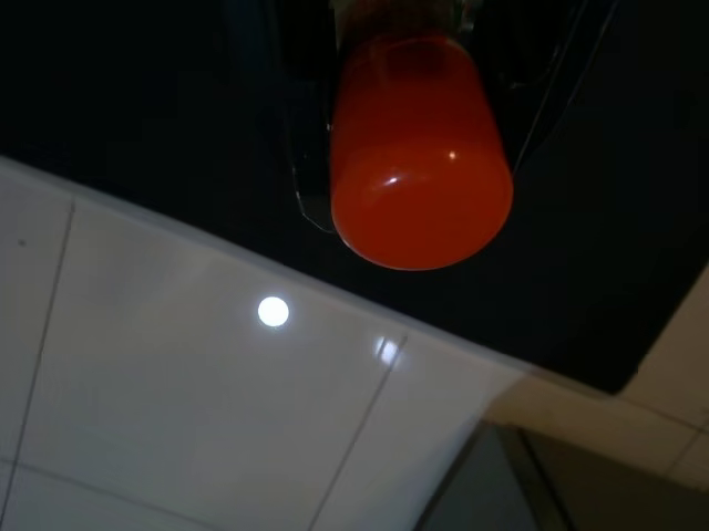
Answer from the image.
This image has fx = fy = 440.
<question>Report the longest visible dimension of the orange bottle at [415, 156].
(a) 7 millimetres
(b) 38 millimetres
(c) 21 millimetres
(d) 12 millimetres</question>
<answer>b</answer>
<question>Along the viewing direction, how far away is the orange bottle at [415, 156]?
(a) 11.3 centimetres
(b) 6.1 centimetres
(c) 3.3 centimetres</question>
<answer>b</answer>
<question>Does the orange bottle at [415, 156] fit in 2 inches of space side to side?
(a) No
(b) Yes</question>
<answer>b</answer>
